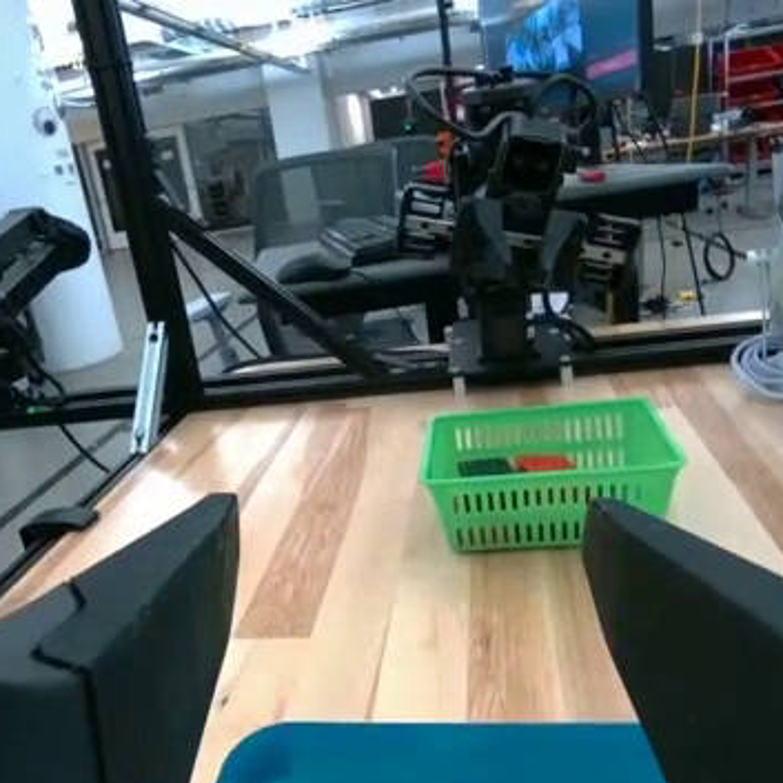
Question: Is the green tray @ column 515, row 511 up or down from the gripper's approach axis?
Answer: Go down.

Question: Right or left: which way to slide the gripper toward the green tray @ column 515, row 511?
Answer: Easy: right.

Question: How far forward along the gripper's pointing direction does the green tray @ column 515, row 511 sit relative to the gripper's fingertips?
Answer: Estimated 28.8 centimeters.

